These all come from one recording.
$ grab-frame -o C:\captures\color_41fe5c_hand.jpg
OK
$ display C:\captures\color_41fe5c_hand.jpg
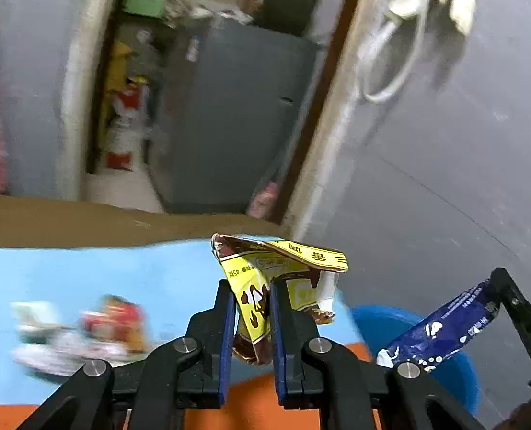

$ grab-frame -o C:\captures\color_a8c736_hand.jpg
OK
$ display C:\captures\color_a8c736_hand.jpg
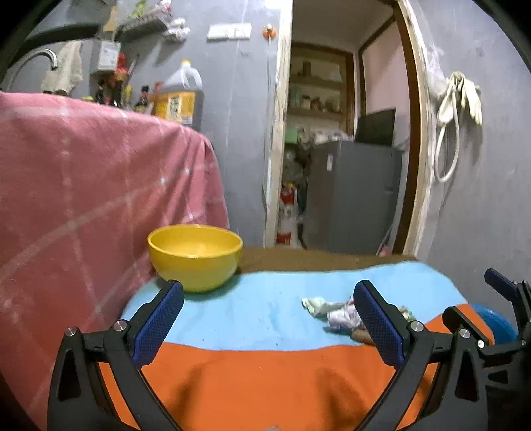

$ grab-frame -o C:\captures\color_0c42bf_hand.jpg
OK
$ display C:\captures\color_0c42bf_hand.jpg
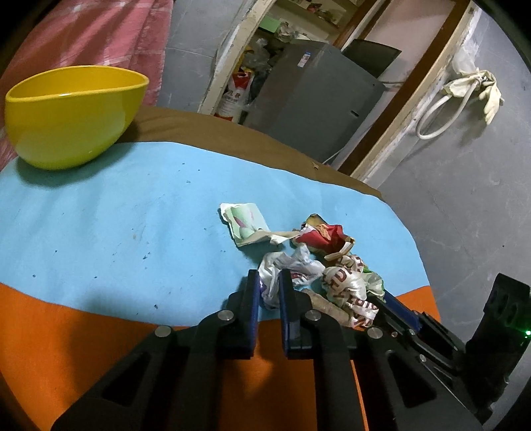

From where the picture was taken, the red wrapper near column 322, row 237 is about 159 mm away.
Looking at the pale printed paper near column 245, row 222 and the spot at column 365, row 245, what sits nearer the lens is the pale printed paper near column 245, row 222.
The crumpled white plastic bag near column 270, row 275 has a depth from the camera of 125 mm.
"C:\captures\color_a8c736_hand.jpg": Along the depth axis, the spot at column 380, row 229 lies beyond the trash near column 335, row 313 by 981 mm.
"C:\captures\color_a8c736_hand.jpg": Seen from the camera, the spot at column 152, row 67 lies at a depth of 564 mm.
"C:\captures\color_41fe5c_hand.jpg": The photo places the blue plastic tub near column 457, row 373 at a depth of 353 mm.
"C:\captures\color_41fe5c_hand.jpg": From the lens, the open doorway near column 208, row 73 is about 947 mm away.
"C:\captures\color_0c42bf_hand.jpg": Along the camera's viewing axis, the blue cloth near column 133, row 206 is 111 mm out.
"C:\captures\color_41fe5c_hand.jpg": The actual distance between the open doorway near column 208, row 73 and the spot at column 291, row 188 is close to 509 mm.
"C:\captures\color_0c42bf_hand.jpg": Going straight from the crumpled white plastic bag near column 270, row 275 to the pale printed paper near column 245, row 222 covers 45 mm.
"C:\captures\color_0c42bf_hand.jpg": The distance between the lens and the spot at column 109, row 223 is 95 mm.
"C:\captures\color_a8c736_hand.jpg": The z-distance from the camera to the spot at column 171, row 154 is 336 mm.
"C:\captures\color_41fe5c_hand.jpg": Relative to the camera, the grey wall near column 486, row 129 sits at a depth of 540 mm.
